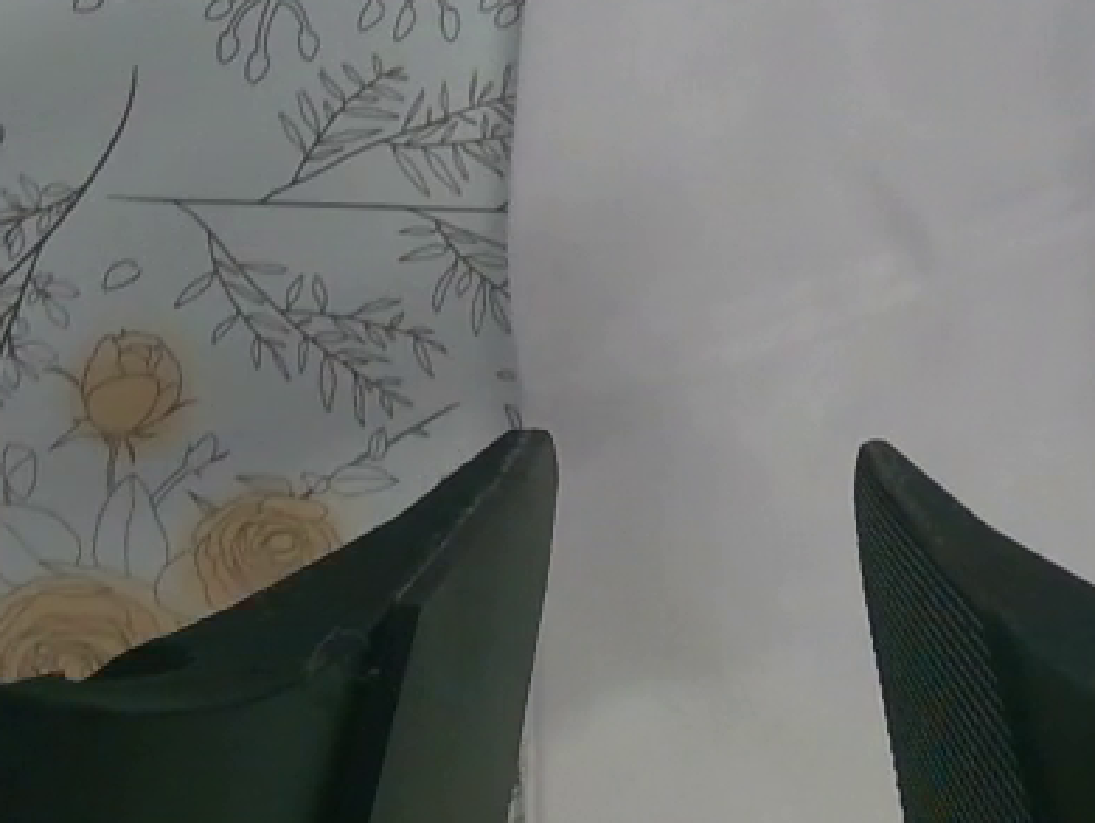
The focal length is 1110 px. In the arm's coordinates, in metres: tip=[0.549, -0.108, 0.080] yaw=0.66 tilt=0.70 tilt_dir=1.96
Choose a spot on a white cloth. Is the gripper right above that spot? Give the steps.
White cloth: pixel (986, 113)
Where the gripper would land: (629, 355)
Error right in the image ≈ 0.069 m
Error up in the image ≈ 0.045 m
Image right, in the arm's axes = (cos(yaw), sin(yaw)) = (cos(0.66), sin(0.66)) = (0.790, 0.613)
Image up, in the arm's axes = (-sin(yaw), cos(yaw)) = (-0.613, 0.790)
Move = error right * image right + error up * image up = 0.069 * (0.790, 0.613) + 0.045 * (-0.613, 0.790) = (0.027, 0.078) m
Target = tip + move = (0.549, -0.108) + (0.027, 0.078) = (0.576, -0.030) m
Length of the move = sqrt(0.027^2 + 0.078^2) = 0.083 m
Lined up (within 0.02 m)? 0.083 >= 0.02, so no
